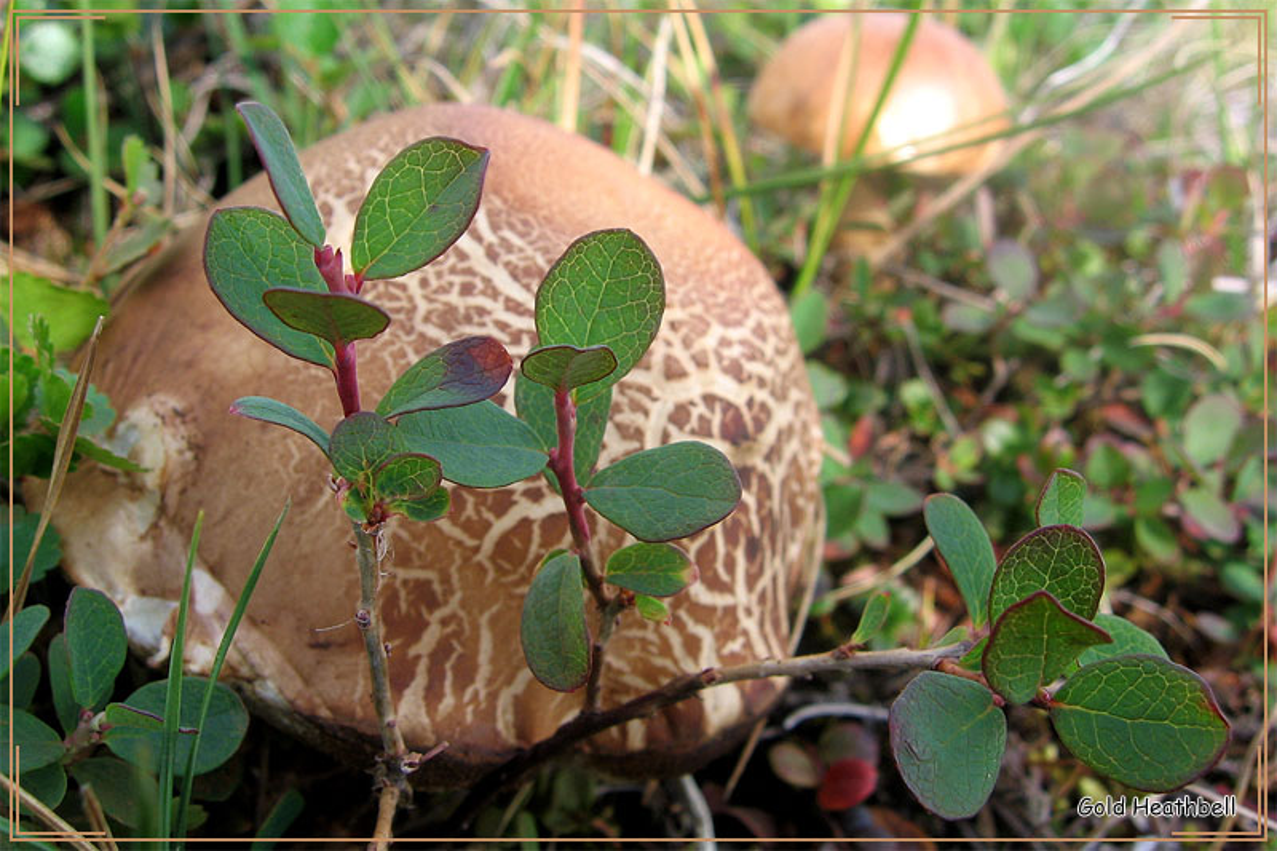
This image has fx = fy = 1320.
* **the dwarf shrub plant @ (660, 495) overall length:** 0.131 meters.
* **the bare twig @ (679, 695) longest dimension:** 0.076 meters.
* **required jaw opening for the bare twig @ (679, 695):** 0.003 meters.
